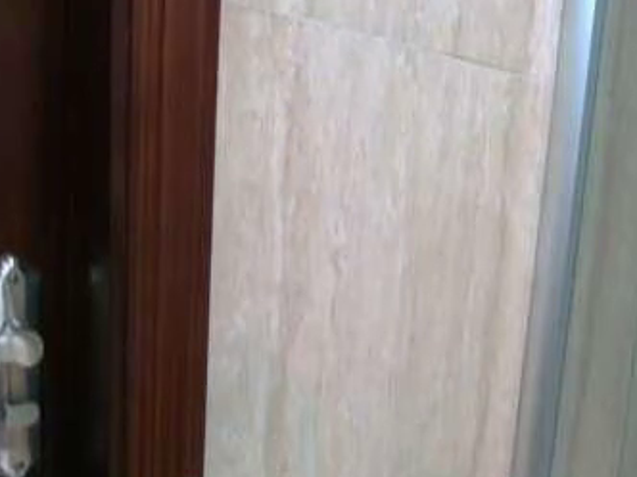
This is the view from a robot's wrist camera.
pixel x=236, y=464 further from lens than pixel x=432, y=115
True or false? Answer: False.
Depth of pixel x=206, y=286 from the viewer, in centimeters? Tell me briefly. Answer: 49.6cm.
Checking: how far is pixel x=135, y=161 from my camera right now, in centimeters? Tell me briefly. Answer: Estimated at 46.3cm.
